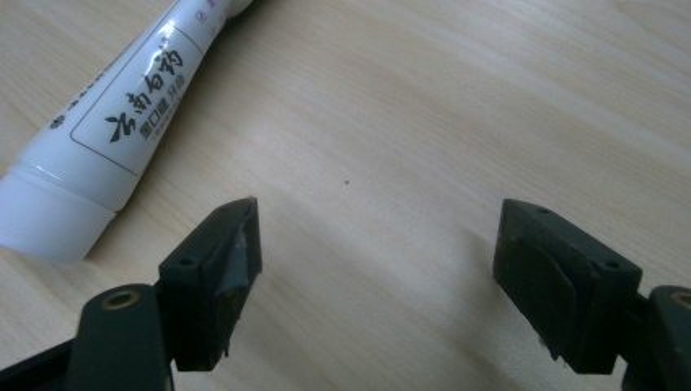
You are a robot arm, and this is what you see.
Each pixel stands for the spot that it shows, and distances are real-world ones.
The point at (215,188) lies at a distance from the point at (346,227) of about 4.9 cm.
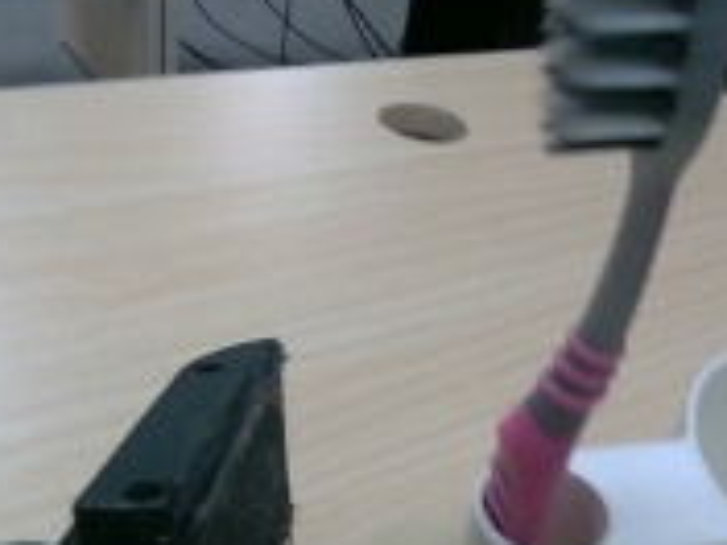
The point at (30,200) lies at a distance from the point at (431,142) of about 20.5 cm.
